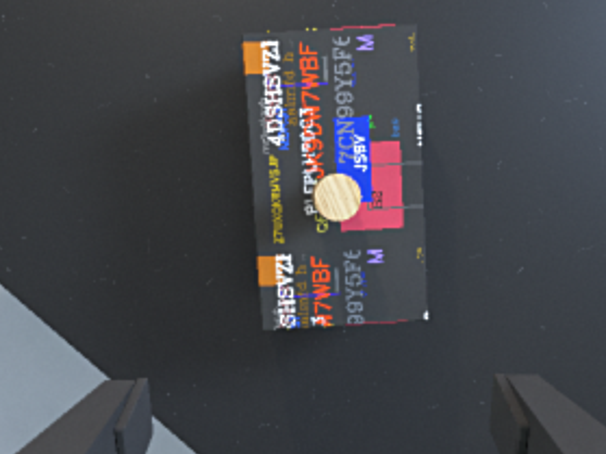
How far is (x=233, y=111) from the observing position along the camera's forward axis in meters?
0.541

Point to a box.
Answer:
(318,133)

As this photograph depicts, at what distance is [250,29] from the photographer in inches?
21.19

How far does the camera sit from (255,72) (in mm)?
443

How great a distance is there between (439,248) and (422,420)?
12.8 centimetres

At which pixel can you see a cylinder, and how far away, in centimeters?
(335, 196), 39.7 centimeters

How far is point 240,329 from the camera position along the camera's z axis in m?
0.548

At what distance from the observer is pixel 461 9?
0.540 metres

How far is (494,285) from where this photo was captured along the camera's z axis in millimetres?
550

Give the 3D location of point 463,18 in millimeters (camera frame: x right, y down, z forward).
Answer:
(111, -143, 541)

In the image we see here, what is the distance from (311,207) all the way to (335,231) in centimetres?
2.0

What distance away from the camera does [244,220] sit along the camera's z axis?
0.544 metres

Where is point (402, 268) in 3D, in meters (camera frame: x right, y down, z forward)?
(0.059, 0.025, 0.450)

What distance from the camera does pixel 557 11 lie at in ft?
1.778
